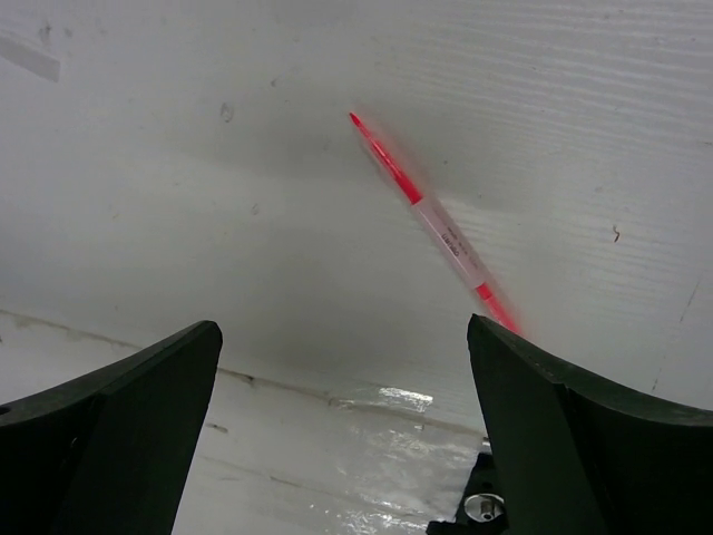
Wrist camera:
Ignoring sideways offset, the pink marker near (429, 211) is ahead of the fingertips along the approach axis by 6.5 centimetres.
With respect to the fingers, the pink marker near (429, 211) is located on the right.
